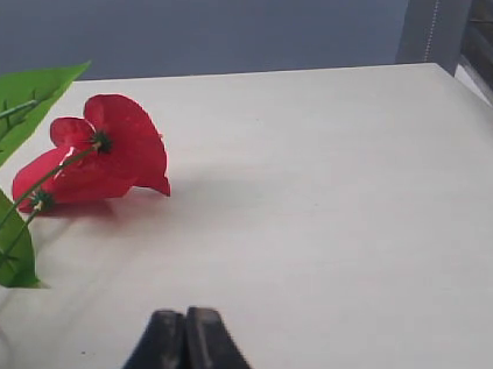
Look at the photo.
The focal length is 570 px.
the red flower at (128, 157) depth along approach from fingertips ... 300 millimetres.
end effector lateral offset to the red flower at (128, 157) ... Left 39 millimetres.
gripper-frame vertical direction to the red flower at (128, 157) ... Down.
